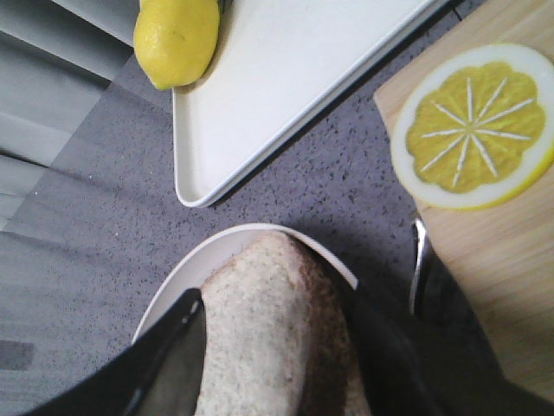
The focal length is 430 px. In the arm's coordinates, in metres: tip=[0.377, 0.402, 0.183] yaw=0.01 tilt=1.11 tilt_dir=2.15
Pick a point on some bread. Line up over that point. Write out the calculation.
Bread: pixel (280, 359)
Going straight down, the gripper lands at: (420, 341)
Gap right in the image ≈ -0.024 m
Gap up in the image ≈ -0.007 m
Image right, in the arm's axes = (cos(yaw), sin(yaw)) = (cos(0.01), sin(0.01)) = (1.000, 0.010)
Image up, in the arm's axes = (-sin(yaw), cos(yaw)) = (-0.010, 1.000)
Move = gap right × image right + gap up × image up = -0.024 × (1.000, 0.010) + (-0.007) × (-0.010, 1.000) = (-0.024, -0.007) m
Target = tip + move = (0.377, 0.402) + (-0.024, -0.007) = (0.353, 0.395) m
Distance to move = √((-0.024)² + (-0.007)²) = 0.025 m
Lined up already (within 0.02 m)? 0.025 ≥ 0.02, so no
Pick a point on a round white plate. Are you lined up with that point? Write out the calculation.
Round white plate: pixel (212, 253)
Going straight down, the gripper lands at: (420, 341)
Gap right in the image ≈ -0.098 m
Gap up in the image ≈ 0.056 m
Image right, in the arm's axes = (cos(yaw), sin(yaw)) = (cos(0.01), sin(0.01)) = (1.000, 0.010)
Image up, in the arm's axes = (-sin(yaw), cos(yaw)) = (-0.010, 1.000)
Move = gap right × image right + gap up × image up = -0.098 × (1.000, 0.010) + 0.056 × (-0.010, 1.000) = (-0.099, 0.055) m
Target = tip + move = (0.377, 0.402) + (-0.099, 0.055) = (0.278, 0.457) m
Distance to move = √((-0.099)² + 0.055²) = 0.113 m
Lined up (within 0.02 m)? 0.113 ≥ 0.02, so no
